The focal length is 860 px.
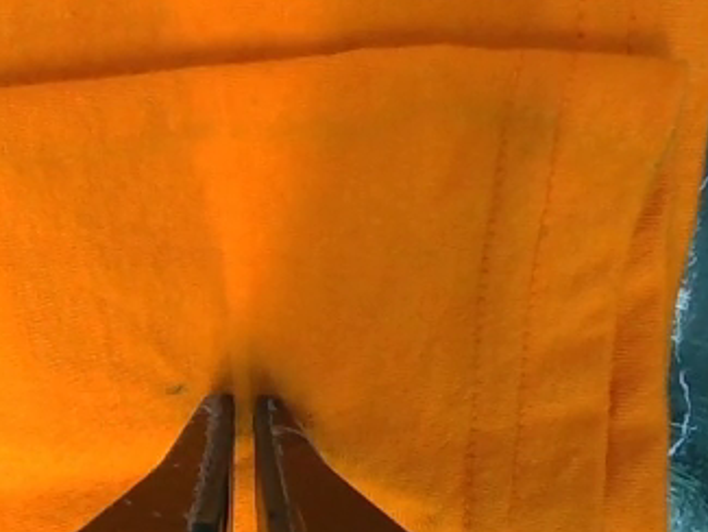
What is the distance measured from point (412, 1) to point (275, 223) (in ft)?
0.128

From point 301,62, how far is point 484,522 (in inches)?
3.45

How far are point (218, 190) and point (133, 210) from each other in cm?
1.4

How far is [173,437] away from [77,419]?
0.118 feet

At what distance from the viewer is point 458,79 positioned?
0.419ft

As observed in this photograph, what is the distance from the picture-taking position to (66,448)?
0.490 feet

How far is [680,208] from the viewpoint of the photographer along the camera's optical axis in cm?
14.0

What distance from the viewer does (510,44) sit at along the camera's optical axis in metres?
0.127

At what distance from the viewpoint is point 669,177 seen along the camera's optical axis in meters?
0.137

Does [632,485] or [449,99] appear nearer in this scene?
[449,99]

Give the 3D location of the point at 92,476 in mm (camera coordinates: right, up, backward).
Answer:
(-49, -39, -153)

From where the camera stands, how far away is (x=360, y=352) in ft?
0.476

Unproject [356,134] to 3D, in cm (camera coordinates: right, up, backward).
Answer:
(0.0, 2.0, -13.1)

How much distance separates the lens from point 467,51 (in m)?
0.126

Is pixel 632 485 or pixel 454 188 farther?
pixel 632 485

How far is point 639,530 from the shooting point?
0.526 ft

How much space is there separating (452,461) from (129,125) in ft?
0.262

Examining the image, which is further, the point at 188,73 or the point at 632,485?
the point at 632,485

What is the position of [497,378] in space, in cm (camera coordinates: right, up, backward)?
(2.4, -1.9, -14.7)

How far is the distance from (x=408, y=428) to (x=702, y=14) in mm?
78

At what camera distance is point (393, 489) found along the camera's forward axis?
155 millimetres
